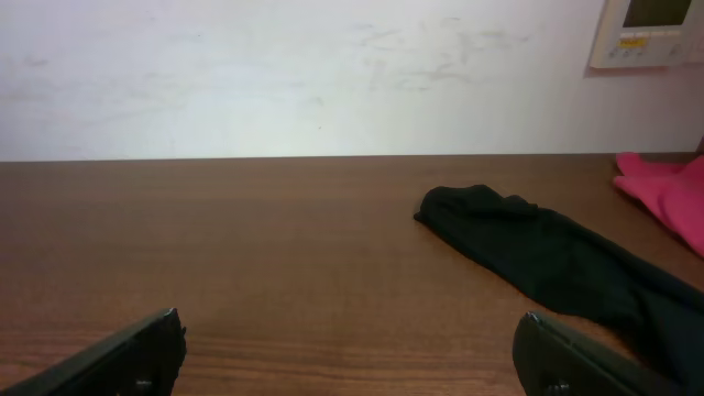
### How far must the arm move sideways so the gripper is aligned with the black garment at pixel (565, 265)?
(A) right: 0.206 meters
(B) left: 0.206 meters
A

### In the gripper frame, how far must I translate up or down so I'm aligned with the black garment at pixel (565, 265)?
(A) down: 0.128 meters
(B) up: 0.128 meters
A

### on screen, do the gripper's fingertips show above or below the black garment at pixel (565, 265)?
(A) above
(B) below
B

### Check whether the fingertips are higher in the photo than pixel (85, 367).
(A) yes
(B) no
A

